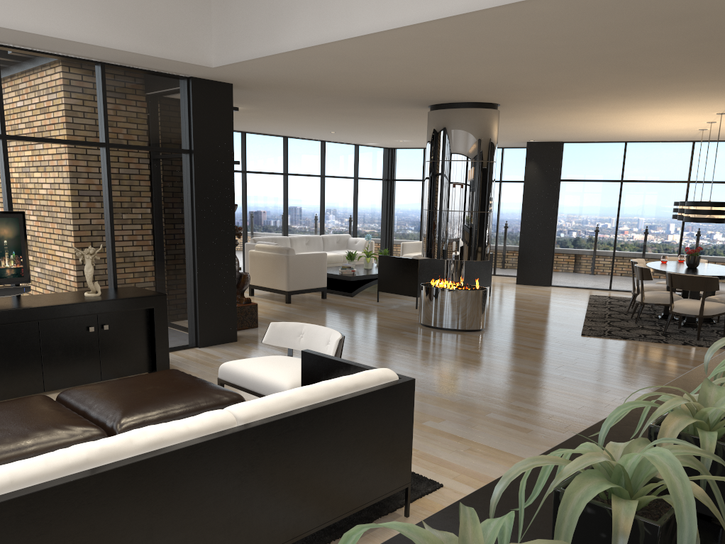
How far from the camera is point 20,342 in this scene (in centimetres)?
479

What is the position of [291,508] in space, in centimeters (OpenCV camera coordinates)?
(-30, 99, 254)

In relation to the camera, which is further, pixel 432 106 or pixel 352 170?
pixel 352 170

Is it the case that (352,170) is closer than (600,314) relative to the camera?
No

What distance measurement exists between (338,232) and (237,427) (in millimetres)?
11409

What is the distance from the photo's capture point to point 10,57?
5.26 meters

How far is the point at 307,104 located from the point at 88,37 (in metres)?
3.32

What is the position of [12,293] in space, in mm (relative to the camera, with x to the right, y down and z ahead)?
(-2754, 174, 4932)

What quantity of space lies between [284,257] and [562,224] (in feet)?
18.8

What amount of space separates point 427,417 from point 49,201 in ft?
12.3

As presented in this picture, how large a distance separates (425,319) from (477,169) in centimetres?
196

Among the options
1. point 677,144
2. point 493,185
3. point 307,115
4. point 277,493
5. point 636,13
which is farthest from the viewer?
point 677,144

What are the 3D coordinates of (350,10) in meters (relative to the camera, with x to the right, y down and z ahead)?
(-0.08, -1.85, 4.65)

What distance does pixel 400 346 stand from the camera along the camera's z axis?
6.96 m

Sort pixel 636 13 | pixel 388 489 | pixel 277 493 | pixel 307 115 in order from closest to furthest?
pixel 277 493 < pixel 388 489 < pixel 636 13 < pixel 307 115

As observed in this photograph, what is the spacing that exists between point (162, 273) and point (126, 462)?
459 cm

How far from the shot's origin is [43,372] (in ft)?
16.2

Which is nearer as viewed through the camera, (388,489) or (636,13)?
(388,489)

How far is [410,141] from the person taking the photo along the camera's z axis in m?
12.8

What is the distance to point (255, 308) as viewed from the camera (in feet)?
25.4

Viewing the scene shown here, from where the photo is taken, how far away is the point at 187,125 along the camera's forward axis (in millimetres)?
6412

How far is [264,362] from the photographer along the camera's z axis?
4399 millimetres

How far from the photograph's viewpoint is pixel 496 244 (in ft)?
45.4
